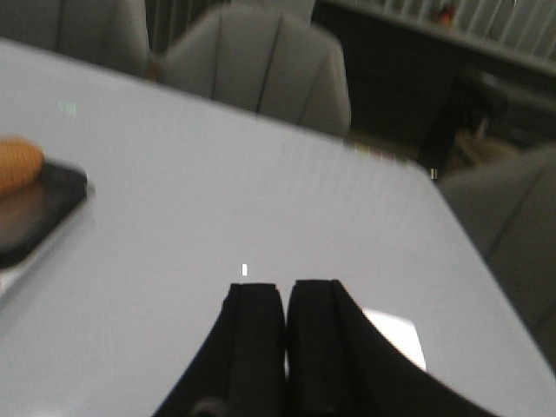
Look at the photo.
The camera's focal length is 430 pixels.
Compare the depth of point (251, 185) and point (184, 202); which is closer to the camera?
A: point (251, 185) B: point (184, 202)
B
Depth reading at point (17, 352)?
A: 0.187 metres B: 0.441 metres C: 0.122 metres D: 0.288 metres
D
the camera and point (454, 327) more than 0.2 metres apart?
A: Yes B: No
A
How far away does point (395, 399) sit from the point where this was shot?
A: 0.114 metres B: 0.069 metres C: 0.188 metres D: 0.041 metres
B
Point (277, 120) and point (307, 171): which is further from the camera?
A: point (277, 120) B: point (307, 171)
A
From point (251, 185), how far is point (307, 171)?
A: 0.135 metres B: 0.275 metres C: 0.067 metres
A
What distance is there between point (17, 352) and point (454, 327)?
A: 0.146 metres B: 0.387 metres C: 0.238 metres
B
